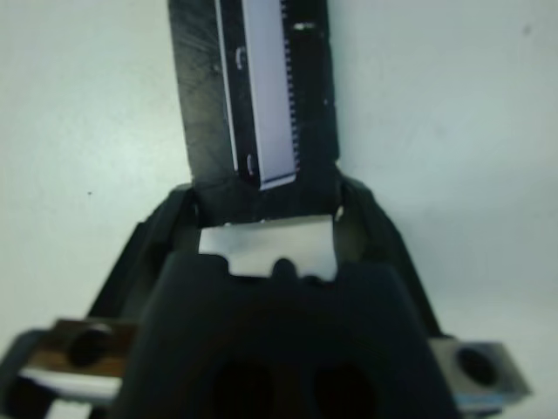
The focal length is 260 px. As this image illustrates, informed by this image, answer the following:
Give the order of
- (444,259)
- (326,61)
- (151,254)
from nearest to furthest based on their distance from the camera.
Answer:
1. (151,254)
2. (326,61)
3. (444,259)

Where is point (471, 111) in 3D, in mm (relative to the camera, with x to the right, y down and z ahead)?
(89, -43, 109)

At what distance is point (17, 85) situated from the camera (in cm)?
9.9

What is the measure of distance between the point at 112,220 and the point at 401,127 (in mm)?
125

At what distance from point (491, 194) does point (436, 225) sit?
0.094 feet

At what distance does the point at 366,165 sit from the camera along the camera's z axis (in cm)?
10.8

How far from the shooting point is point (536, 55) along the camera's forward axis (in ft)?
0.362

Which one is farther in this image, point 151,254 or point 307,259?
point 307,259

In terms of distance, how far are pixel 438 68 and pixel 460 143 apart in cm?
3.3

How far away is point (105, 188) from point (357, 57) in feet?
0.377

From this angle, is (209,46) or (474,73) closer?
(209,46)

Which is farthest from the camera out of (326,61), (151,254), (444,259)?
(444,259)

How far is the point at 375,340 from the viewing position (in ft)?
0.146

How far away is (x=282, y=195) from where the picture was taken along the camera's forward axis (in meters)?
0.093

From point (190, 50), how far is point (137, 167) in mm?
48

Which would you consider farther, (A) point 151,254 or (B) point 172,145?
(B) point 172,145

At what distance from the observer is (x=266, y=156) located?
0.302 ft

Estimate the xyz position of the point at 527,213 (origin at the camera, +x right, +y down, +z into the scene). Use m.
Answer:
(0.118, 0.001, 0.113)

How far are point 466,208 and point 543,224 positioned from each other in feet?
0.134

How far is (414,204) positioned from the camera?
109 mm

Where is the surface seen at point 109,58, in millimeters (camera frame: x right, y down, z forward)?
(-61, -60, 100)

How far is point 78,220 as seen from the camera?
0.337ft

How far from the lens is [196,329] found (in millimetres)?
44
